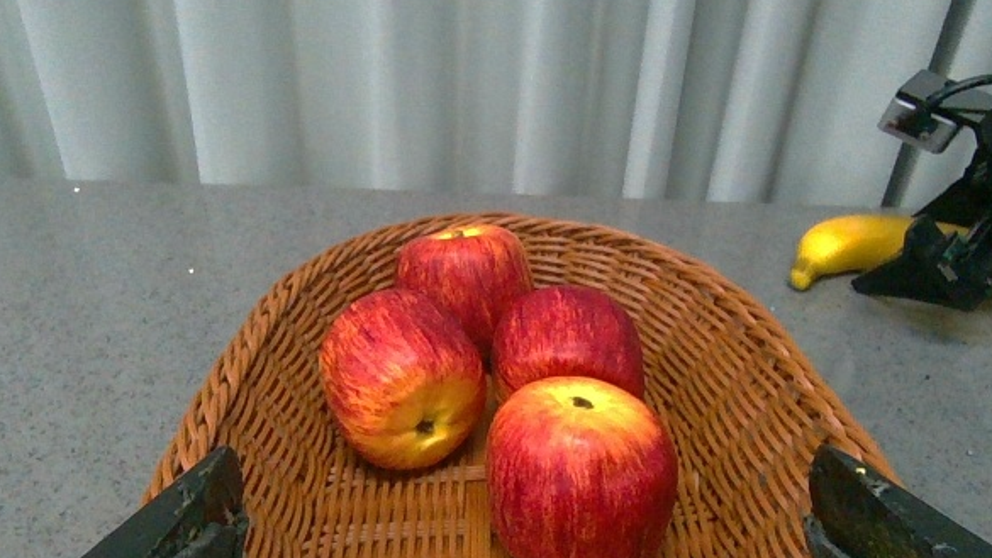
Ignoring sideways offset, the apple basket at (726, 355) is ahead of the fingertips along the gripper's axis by 18.1 centimetres.
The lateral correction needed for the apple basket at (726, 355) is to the right.
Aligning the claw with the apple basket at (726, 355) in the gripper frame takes 11.7 centimetres to the right and 10.2 centimetres down.
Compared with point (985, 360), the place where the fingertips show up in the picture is lower.
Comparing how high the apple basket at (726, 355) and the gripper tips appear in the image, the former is higher.
